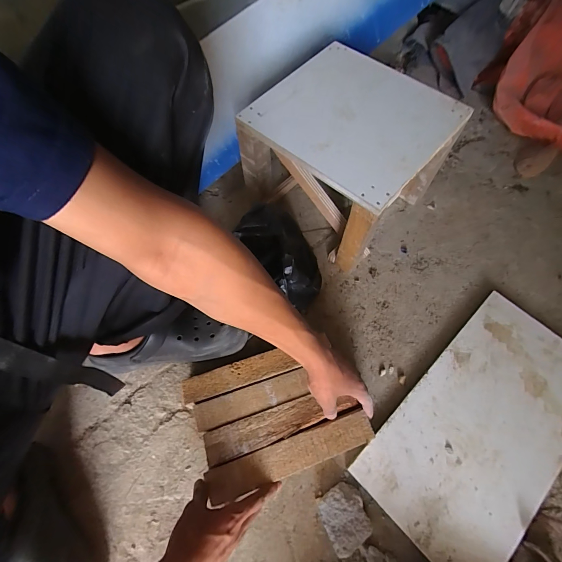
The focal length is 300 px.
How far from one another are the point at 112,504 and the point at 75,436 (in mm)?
123

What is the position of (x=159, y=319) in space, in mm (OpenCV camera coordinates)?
(-179, 57, 447)

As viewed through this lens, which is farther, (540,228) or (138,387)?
(540,228)

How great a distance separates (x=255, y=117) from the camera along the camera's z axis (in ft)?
1.62

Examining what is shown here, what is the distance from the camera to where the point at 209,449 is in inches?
17.54

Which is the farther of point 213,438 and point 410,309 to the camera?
point 410,309

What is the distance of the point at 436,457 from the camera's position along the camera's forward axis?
18.36 inches

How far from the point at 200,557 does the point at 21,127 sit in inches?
16.79

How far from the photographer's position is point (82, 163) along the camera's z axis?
17.9 cm

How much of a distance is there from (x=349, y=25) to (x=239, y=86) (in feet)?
1.03

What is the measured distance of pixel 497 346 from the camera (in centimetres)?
53.5

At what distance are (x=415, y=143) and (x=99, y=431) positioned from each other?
2.248 feet

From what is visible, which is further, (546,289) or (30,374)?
(546,289)

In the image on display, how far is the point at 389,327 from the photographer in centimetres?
56.8

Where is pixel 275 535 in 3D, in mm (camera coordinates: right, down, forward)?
(-8, 372, 442)

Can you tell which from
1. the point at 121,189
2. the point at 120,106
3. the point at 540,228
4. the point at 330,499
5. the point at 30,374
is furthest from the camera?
the point at 540,228

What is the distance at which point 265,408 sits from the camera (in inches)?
18.51

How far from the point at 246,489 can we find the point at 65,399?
34.2cm

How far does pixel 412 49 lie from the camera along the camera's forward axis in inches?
34.38

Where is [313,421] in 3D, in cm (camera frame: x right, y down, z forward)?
(5.0, 21.4, 46.2)

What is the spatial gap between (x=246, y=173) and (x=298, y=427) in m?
0.47

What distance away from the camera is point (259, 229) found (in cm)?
47.9

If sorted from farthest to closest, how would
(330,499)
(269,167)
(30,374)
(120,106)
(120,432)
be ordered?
(269,167) > (120,432) > (330,499) > (30,374) > (120,106)
